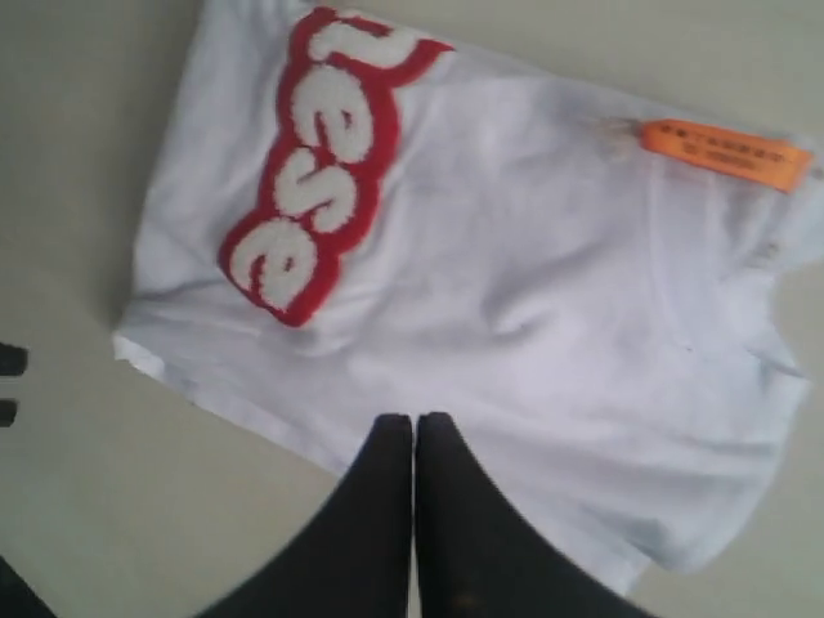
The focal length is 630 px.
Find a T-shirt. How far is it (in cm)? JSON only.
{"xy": [541, 335], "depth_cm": 28.0}
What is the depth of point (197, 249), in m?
0.338
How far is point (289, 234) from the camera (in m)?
0.311
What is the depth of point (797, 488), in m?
0.259
